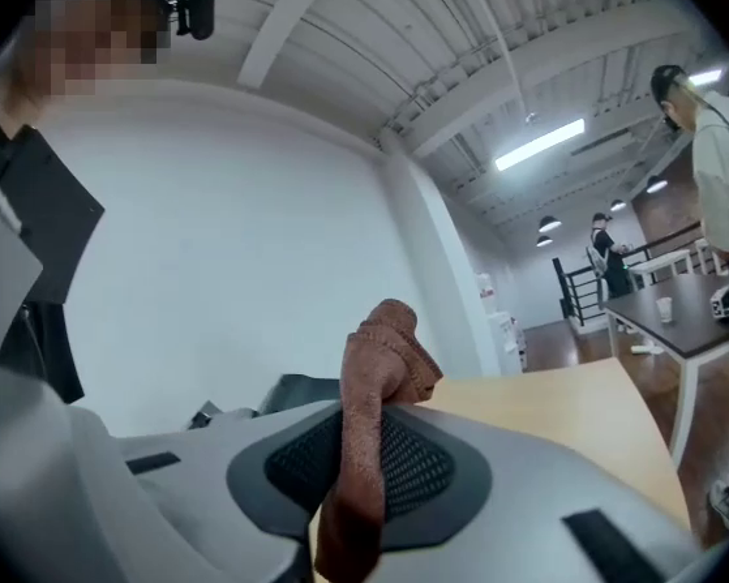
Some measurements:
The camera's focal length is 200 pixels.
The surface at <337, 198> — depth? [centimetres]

120.5

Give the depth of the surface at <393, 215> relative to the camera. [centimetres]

160.7

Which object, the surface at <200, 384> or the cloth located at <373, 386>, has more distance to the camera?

surface at <200, 384>

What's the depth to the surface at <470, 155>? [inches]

95.2

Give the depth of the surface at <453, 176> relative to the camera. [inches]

113.5

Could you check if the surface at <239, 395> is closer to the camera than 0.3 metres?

no

